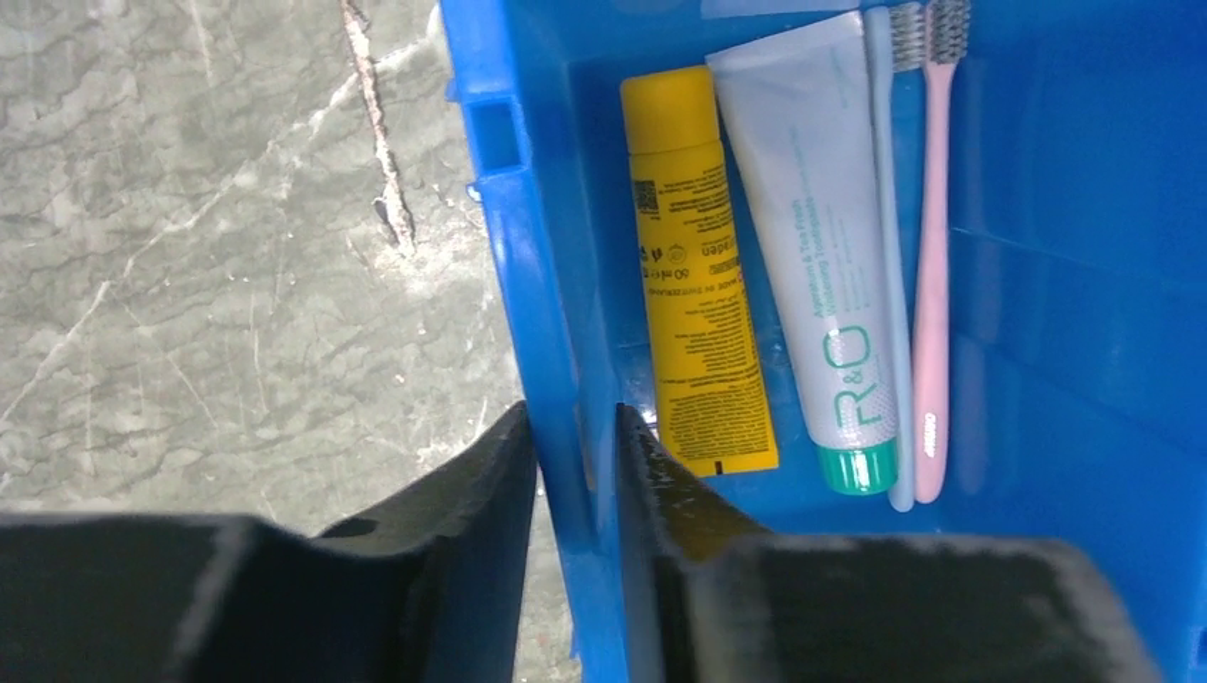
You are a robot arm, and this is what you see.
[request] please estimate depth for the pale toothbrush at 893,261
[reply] I'd say 20.6 centimetres.
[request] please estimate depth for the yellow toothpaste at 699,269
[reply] I'd say 20.0 centimetres.
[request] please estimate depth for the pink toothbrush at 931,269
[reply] I'd say 21.2 centimetres.
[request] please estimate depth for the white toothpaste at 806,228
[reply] I'd say 20.1 centimetres.
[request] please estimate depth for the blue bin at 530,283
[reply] I'd say 11.7 centimetres.
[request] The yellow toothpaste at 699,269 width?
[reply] Best guess: 3.2 centimetres.
